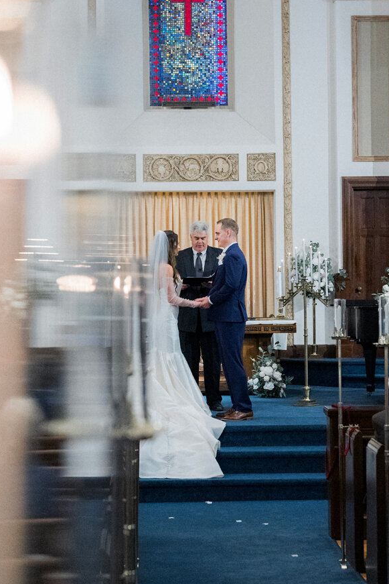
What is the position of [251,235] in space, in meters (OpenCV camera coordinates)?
(0.72, -0.71, 10.55)

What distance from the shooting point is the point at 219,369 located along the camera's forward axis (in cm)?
747

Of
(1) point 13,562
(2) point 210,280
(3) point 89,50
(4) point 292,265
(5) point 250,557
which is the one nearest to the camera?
(1) point 13,562

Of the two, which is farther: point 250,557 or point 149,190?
point 149,190

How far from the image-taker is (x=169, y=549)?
16.0ft

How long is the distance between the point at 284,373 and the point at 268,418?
8.60 feet

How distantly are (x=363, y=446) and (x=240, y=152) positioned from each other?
6.51 m

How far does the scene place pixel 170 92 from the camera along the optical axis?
1078cm

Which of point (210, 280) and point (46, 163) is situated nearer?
point (46, 163)

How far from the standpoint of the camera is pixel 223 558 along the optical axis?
4.67m

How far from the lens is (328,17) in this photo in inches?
400

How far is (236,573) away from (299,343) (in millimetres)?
5926

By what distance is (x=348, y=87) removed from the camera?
10064mm

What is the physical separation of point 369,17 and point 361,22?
0.12m

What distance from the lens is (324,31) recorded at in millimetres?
10178

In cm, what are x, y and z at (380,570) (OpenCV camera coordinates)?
(84, 126, 384)

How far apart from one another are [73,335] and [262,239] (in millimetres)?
9981

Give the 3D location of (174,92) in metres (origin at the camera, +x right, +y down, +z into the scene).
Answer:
(-0.26, -2.58, 10.77)

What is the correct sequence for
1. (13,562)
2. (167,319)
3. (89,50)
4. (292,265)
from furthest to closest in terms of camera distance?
1. (292,265)
2. (167,319)
3. (89,50)
4. (13,562)

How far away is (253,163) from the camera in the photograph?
10321 mm

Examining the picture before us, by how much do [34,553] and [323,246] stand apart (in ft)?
32.0

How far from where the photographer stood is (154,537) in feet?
16.9
